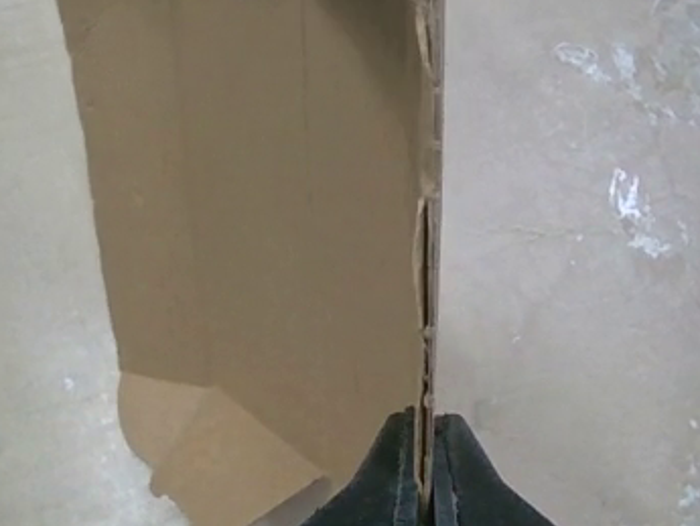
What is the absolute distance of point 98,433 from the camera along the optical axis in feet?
1.295

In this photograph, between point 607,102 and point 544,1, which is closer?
point 607,102

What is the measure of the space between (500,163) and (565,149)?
30 mm

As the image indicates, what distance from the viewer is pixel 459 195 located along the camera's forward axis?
1.308ft

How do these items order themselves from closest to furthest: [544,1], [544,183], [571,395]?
[571,395], [544,183], [544,1]

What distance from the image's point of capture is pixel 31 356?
41.8cm

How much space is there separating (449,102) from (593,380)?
0.152 metres

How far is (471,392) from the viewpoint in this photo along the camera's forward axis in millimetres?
361

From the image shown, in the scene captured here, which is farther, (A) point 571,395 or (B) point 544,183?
(B) point 544,183

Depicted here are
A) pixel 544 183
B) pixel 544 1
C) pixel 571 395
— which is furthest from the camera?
pixel 544 1

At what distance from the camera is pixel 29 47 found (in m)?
0.500

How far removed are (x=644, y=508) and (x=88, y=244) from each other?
0.920 feet

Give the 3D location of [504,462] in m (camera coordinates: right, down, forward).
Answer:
(0.062, 0.079, 0.346)

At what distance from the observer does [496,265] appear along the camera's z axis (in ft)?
1.250

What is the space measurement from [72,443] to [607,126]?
27.7cm

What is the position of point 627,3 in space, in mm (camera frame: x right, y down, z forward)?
(137, -128, 420)

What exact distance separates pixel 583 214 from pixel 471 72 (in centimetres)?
9.5

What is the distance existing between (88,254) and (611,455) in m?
0.258

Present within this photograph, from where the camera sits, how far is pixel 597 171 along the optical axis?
1.272 ft

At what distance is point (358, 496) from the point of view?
0.338 feet

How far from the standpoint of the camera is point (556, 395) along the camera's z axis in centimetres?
35.2

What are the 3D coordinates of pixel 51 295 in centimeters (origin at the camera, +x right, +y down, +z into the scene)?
(-13.9, 1.5, 43.0)
